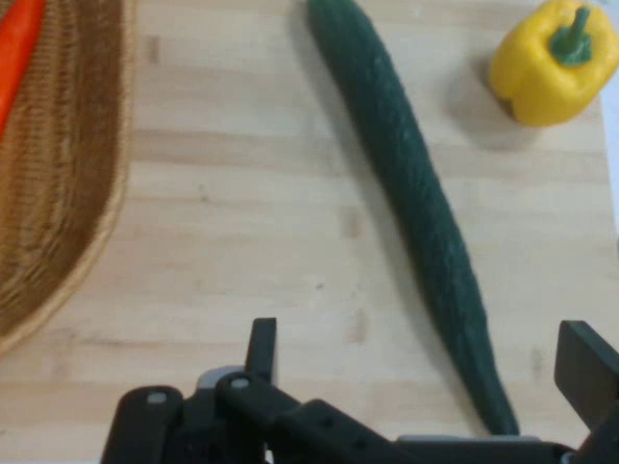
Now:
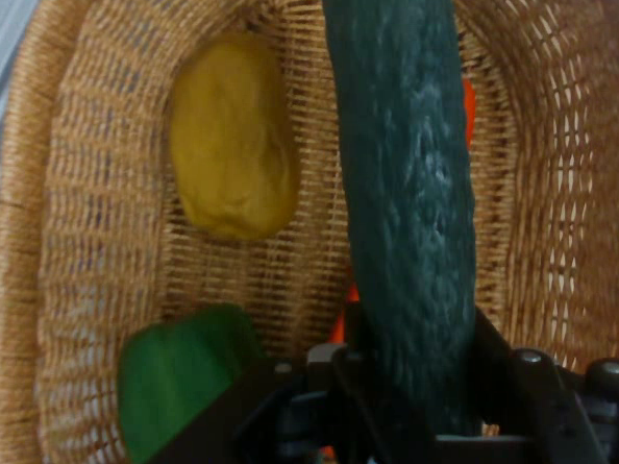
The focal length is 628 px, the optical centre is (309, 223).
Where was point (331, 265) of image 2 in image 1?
out of view
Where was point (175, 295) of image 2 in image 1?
out of view
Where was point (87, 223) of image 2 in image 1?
out of view
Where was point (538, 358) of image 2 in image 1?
on the gripper
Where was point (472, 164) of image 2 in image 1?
[48, 41]
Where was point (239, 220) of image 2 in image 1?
out of view
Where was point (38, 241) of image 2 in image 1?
out of view
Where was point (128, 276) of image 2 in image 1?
out of view
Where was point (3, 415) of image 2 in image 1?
out of view
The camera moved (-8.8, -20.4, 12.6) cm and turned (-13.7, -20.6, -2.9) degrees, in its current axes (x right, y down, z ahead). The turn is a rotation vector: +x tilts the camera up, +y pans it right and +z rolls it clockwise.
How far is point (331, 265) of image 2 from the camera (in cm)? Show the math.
Same point in image 1: out of view, so can't triangulate
Depth ≈ 31.1 cm
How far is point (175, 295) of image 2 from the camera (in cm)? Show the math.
Same point in image 1: out of view, so can't triangulate
Depth ≈ 32.9 cm
